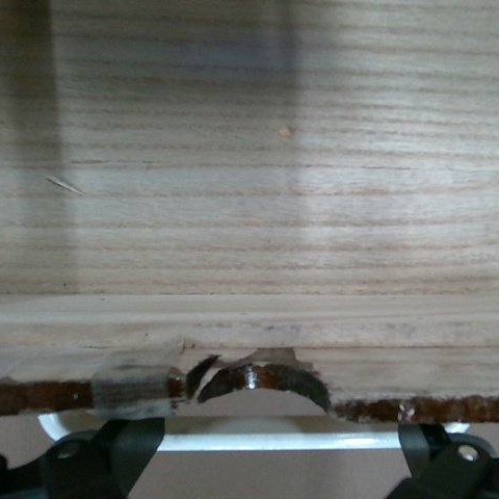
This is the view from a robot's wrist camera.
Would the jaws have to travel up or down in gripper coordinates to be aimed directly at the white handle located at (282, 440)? down
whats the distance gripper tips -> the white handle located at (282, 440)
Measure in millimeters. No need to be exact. 48 millimeters
